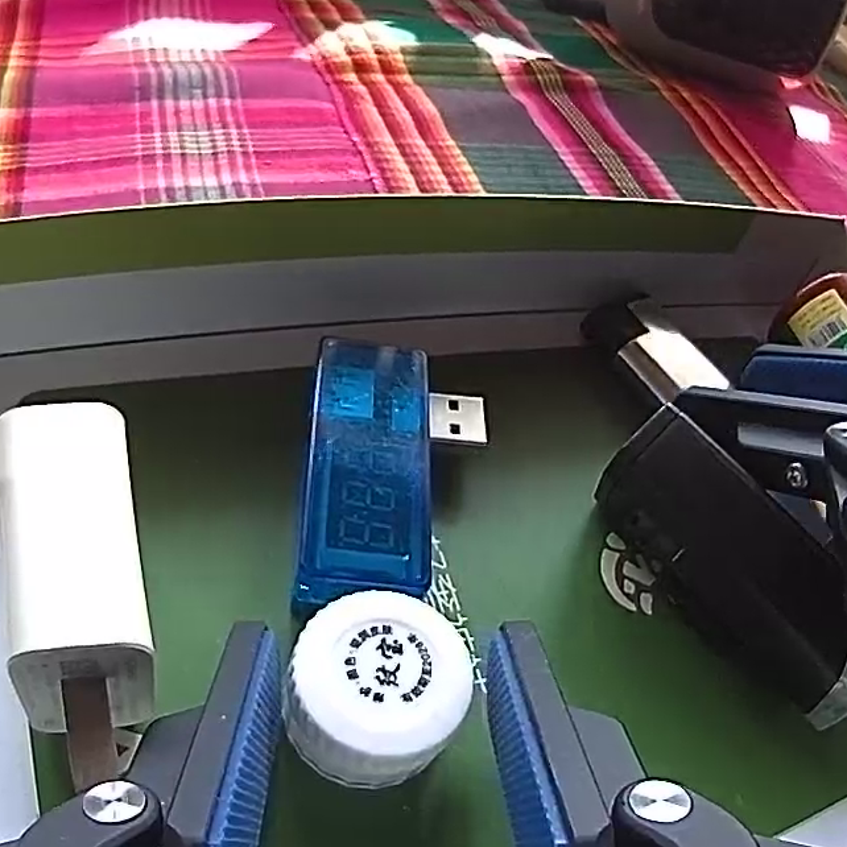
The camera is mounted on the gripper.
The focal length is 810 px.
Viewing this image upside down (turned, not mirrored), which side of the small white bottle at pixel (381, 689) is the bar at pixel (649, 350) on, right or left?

Left

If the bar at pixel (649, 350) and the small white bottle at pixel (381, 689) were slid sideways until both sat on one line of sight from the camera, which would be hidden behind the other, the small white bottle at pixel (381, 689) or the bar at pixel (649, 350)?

The bar

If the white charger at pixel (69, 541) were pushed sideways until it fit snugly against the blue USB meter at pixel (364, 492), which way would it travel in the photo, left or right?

Right

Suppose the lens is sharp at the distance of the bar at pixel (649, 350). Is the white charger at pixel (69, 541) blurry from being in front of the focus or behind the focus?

In front of the focus

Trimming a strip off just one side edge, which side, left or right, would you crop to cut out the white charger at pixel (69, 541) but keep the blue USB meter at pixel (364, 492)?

Left

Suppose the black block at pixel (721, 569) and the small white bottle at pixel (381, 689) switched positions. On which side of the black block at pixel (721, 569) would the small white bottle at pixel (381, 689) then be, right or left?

Right

